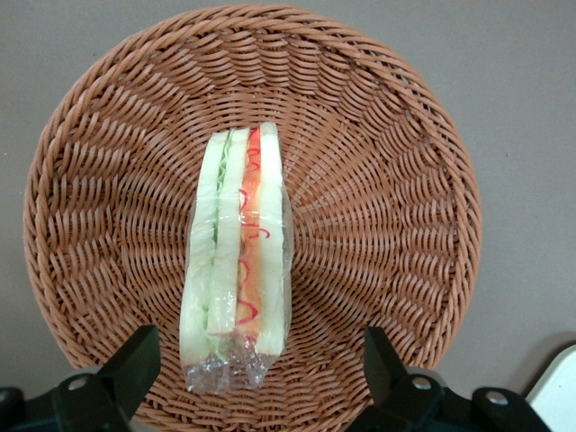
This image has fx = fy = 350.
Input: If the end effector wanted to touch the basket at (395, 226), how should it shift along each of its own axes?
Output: Right 9.3 cm, up 3.0 cm, forward 10.9 cm.
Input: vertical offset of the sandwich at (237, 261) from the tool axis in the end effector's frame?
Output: Up 3.1 cm.
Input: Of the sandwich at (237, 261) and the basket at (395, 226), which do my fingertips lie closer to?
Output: The sandwich.
